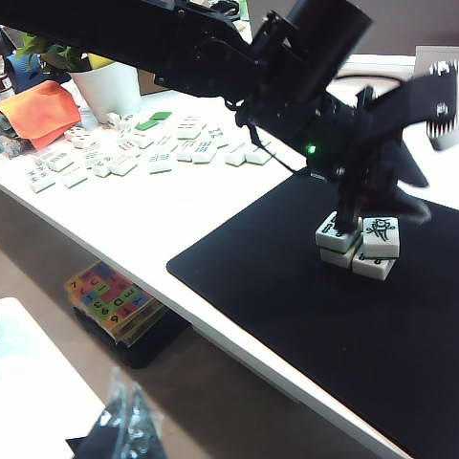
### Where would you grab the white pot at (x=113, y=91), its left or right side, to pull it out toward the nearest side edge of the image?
left

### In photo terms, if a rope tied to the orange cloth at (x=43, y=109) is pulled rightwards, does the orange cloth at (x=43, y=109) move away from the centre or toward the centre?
toward the centre

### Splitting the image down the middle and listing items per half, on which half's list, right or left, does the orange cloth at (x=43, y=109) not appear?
right

